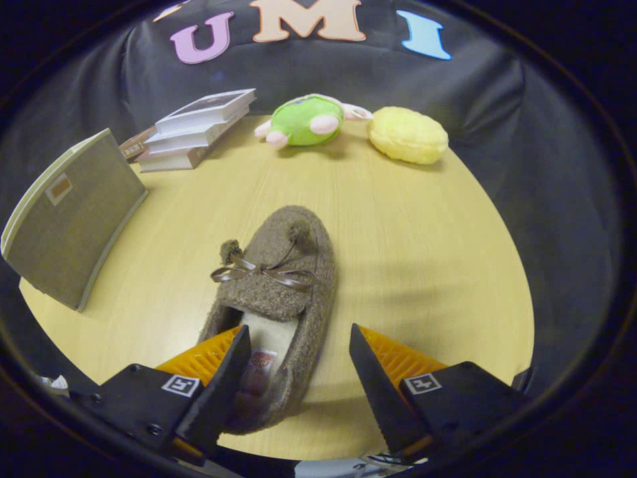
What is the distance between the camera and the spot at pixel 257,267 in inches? roughly 6.0 inches
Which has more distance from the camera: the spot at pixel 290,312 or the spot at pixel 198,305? the spot at pixel 198,305
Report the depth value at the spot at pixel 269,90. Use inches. roughly 24.0 inches
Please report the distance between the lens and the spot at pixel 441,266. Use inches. roughly 9.8 inches
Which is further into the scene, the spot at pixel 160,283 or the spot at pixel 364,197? the spot at pixel 364,197
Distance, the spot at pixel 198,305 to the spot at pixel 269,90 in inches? roughly 32.5 inches
